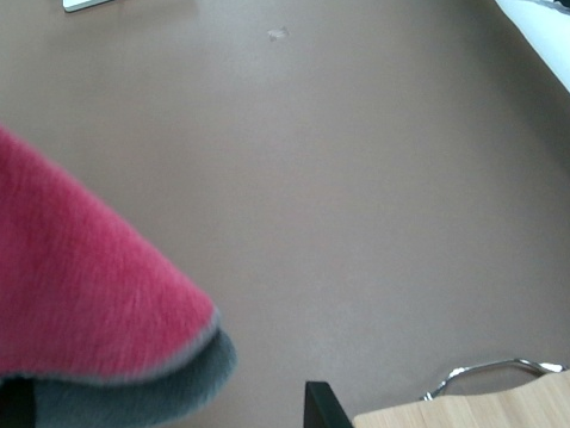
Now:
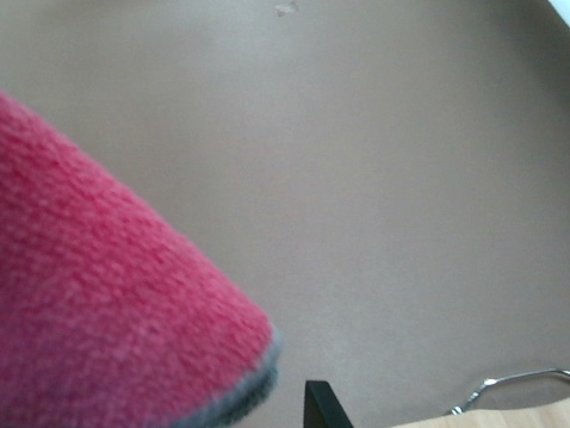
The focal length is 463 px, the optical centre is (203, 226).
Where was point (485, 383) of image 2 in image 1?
[453, 372]
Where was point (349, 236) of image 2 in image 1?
[334, 243]
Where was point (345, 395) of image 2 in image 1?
[329, 385]
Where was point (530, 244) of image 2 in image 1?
[496, 249]
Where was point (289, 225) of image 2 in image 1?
[280, 234]
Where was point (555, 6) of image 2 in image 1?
[522, 31]
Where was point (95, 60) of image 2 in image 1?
[102, 83]
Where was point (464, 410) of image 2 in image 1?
[434, 397]
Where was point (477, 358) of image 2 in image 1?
[447, 351]
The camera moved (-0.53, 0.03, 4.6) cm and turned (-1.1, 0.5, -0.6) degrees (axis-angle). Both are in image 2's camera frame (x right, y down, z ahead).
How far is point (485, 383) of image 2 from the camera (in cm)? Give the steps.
Match in image 1: (453, 372)
Lens distortion: small
With the camera's turn undone = (453, 372) rotated by (1.1, -0.5, 0.6) degrees = (445, 364)
Disparity in x = 445 - 485 = -40 px
Pixels from centre = 445 - 203 = 242 px
Depth = (focal length · move right - pixels from centre · move ahead) / disparity = (463 · (-0.53) - 242 · 4.6) / (-40) = (-245.39 - 1113.2) / (-40) = -1358.59 / (-40) = 34.0 cm
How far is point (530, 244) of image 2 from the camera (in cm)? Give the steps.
Match in image 1: (496, 249)
Lens distortion: small
With the camera's turn undone = (496, 249) rotated by (1.1, -0.5, 0.6) degrees = (490, 243)
Disparity in x = 490 - 530 = -40 px
Pixels from centre = 490 - 203 = 287 px
Depth = (focal length · move right - pixels from centre · move ahead) / disparity = (463 · (-0.53) - 287 · 4.6) / (-40) = (-245.39 - 1320.2) / (-40) = -1565.59 / (-40) = 39.1 cm
